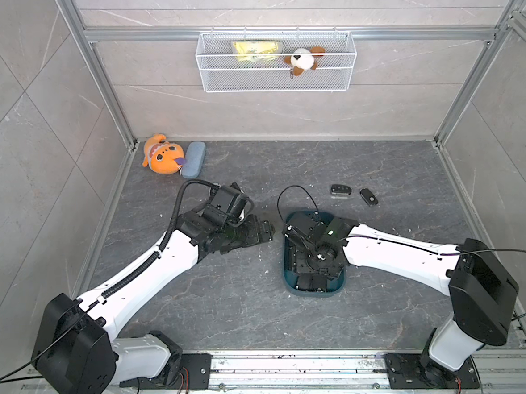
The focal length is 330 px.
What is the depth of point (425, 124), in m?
1.236
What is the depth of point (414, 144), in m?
1.229
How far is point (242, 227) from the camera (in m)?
0.710
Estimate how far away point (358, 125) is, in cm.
123.0
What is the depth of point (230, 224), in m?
0.672
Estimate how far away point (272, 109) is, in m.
1.173
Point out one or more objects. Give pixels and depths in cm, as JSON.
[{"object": "orange plush toy", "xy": [161, 156], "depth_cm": 107.0}]
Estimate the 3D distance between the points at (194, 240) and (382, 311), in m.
0.569
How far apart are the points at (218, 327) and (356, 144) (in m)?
0.779
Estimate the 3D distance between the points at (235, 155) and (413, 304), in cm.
72.1
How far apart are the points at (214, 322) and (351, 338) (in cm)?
34.5
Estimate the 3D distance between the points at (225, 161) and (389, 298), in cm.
67.6
